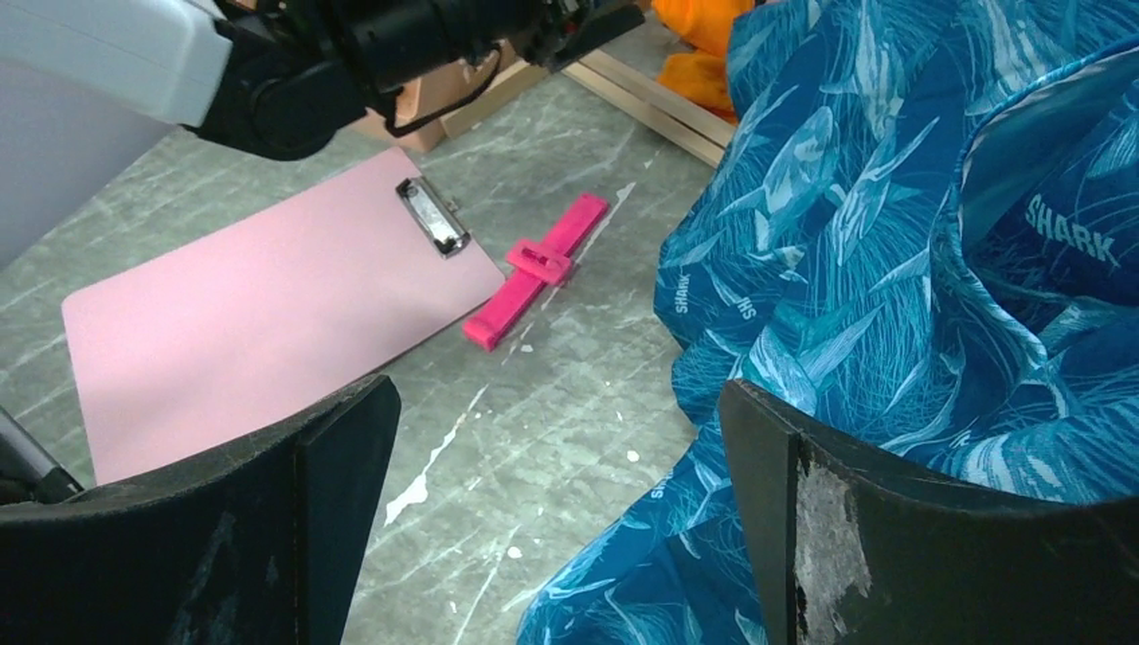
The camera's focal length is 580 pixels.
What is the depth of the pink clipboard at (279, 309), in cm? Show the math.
Real span ≈ 30.2 cm
Edges: (79, 400), (430, 241)
Apparent span = sqrt((430 - 79)^2 + (400 - 241)^2) = 385 px
Depth = focal length * real span / apparent span = 580 * 30.2 / 385 = 45.5 cm
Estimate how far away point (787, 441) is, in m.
0.100
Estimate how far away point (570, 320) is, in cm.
43.8
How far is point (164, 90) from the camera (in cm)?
26.4
